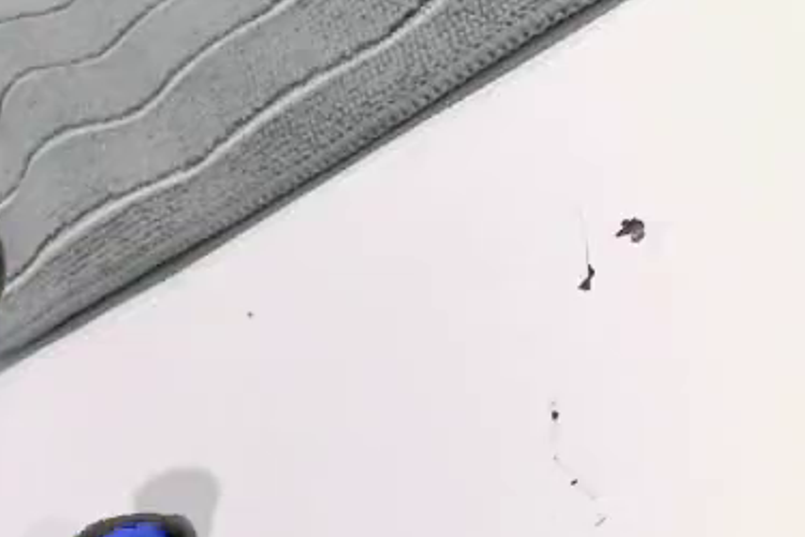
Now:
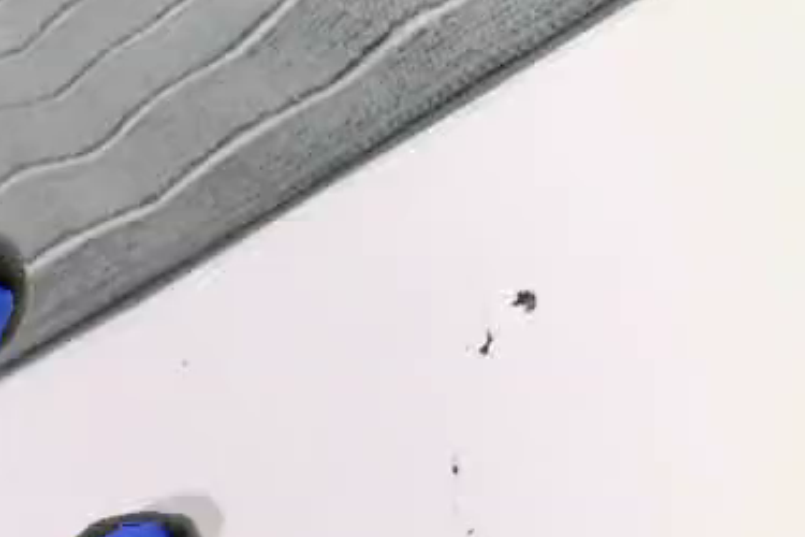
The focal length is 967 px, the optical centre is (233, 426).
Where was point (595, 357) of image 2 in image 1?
[723, 289]
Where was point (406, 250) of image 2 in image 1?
[490, 176]
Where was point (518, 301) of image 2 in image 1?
[623, 231]
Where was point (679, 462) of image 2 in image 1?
out of view
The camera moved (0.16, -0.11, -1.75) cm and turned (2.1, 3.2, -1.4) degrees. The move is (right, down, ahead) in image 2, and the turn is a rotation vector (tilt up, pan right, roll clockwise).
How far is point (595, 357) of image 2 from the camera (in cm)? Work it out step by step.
Same point in image 1: (723, 289)
Lens distortion: small
Corrected for the turn = (723, 289) rotated by (-2.1, -3.2, 1.4) degrees = (658, 339)
Shift in x = 658 − 595 = 63 px
Pixels from centre = 658 − 233 = 425 px
Depth = (focal length × move right − pixels from centre × move ahead) ÷ shift = (967 × 0.16 − 425 × (-1.75)) ÷ 63 = (154.72 − (-743.75)) ÷ 63 = 898.47 ÷ 63 = 14.3 cm
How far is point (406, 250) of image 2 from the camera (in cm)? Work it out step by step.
Same point in image 1: (490, 176)
Lens distortion: small
Corrected for the turn = (490, 176) rotated by (-2.1, -3.2, 1.4) degrees = (436, 222)
Shift in x = 436 − 406 = 30 px
Pixels from centre = 436 − 233 = 203 px
Depth = (focal length × move right − pixels from centre × move ahead) ÷ shift = (967 × 0.16 − 203 × (-1.75)) ÷ 30 = (154.72 − (-355.25)) ÷ 30 = 509.97 ÷ 30 = 17.0 cm
